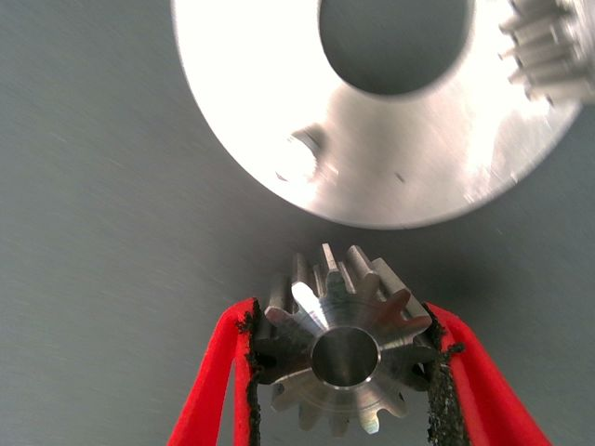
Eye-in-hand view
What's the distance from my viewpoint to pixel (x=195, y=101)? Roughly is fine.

12 centimetres

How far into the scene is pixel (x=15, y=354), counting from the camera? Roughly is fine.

15 centimetres

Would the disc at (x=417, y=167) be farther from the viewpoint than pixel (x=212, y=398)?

yep

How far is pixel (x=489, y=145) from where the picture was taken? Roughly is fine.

12 centimetres

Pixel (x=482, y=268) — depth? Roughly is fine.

14 centimetres

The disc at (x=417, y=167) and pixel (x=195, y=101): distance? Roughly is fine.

8 centimetres

